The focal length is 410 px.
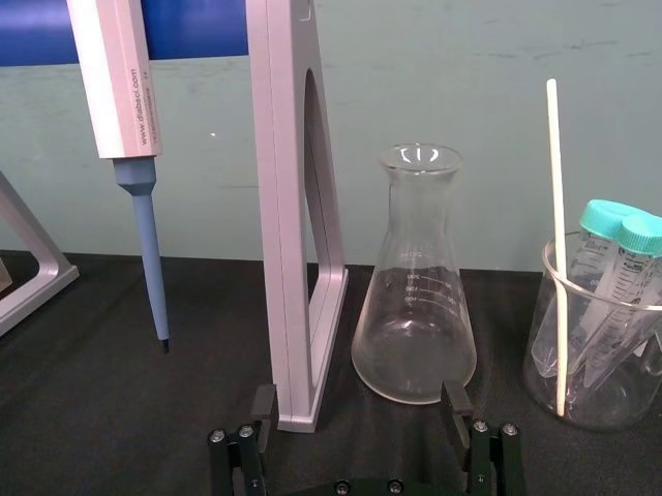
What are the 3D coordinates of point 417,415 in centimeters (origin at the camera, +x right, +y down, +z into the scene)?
(5.1, 10.0, 25.1)

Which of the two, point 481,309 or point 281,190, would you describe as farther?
point 481,309

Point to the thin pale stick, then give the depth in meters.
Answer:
(560,227), 0.229 meters

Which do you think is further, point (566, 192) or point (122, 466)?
point (566, 192)

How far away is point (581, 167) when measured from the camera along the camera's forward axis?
0.57m

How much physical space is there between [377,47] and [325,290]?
36.0 centimetres

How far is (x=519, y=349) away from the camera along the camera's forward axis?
0.959ft

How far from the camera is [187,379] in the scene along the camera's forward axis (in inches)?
11.37

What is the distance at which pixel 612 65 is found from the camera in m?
0.50

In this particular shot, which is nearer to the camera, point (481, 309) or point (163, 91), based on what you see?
point (481, 309)

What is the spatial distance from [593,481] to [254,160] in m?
0.57

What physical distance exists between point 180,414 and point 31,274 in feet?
0.93

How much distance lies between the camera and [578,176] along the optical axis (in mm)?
574

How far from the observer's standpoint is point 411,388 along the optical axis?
9.72 inches

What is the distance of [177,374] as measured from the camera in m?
0.29

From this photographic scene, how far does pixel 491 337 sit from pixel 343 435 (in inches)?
5.35

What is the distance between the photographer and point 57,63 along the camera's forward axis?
0.21 metres

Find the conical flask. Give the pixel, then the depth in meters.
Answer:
[414, 300], 0.224 meters

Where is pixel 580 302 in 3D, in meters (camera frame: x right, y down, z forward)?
(0.124, 0.024, 0.203)
